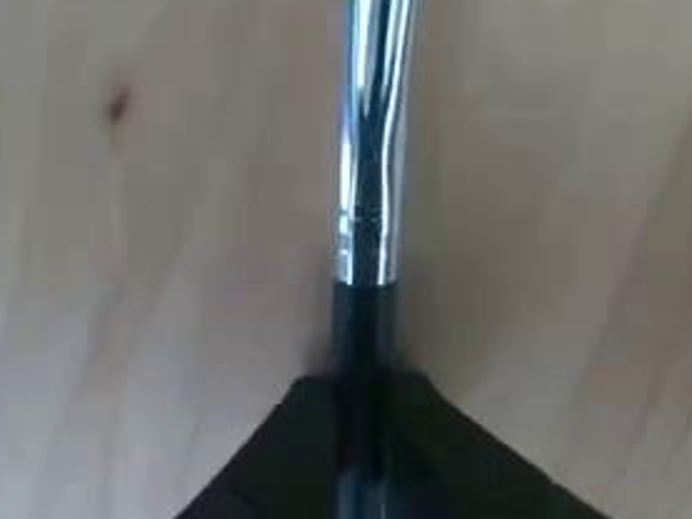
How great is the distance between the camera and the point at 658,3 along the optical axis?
0.082m

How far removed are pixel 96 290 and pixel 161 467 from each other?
24 mm

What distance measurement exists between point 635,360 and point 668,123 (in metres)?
0.027

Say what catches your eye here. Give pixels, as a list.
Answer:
- makeup brush (368, 121)

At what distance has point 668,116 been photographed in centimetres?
8.5

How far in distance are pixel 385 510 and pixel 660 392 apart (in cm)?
3.5

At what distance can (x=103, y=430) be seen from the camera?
9.5 cm

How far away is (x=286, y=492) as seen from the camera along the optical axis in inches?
2.79

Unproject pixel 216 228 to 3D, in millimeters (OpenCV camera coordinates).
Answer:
(-14, -3, 87)

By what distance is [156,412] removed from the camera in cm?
9.4

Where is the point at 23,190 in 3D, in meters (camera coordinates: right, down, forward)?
(-0.034, -0.007, 0.084)

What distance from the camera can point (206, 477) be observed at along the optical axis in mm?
98

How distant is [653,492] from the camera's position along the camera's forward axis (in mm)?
101

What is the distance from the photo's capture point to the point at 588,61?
0.273ft
